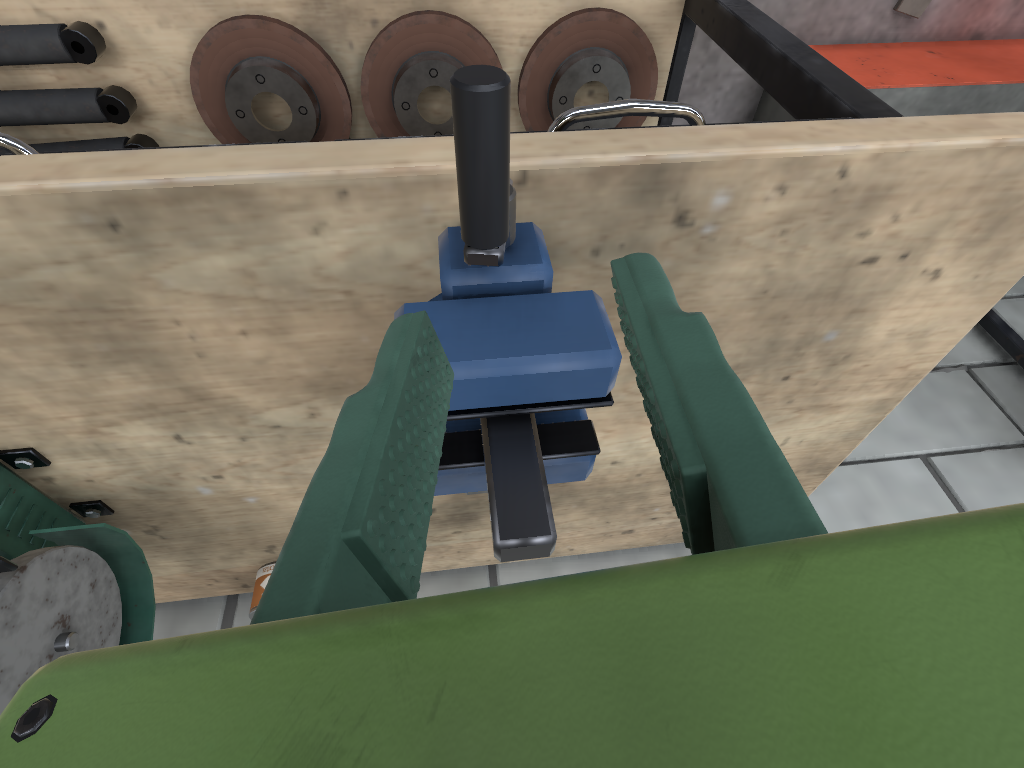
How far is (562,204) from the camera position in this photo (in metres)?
0.34

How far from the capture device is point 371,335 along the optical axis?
40.3cm

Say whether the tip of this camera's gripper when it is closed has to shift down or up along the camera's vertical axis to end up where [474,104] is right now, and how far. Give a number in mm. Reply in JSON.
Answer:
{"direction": "up", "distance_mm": 76}

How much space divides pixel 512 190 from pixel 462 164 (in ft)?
0.20

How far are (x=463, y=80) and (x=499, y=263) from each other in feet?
0.25

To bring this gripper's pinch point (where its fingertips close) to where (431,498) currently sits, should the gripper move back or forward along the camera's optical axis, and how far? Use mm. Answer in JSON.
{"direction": "back", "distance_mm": 35}

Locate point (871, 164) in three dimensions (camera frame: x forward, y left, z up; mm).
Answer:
(340, -235, 144)

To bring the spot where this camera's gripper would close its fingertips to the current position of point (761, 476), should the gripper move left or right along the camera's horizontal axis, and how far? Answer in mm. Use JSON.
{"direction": "right", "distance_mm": 27}

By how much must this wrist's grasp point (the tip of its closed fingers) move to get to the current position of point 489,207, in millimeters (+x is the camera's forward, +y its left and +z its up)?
(70, 13, 50)

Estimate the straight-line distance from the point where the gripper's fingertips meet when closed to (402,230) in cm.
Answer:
21.9

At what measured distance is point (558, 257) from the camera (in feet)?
1.21

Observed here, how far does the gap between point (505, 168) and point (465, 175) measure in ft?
0.05

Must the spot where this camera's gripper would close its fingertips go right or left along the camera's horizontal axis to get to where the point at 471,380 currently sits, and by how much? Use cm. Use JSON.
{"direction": "left", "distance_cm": 2.3}

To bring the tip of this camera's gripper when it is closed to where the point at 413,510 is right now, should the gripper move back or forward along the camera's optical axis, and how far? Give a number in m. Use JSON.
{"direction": "back", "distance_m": 0.047}

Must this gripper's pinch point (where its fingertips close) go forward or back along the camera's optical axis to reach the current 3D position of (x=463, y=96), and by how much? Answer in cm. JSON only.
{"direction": "forward", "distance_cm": 3.8}

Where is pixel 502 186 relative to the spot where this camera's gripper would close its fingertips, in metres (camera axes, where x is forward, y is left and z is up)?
(0.066, 0.008, 0.058)

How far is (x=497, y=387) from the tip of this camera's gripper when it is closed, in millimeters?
107

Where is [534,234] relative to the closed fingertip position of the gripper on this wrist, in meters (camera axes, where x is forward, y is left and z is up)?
(0.143, -0.009, 0.060)

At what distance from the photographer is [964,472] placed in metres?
0.93

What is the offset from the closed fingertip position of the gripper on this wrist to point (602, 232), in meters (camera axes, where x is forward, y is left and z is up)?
(0.211, -0.058, 0.081)
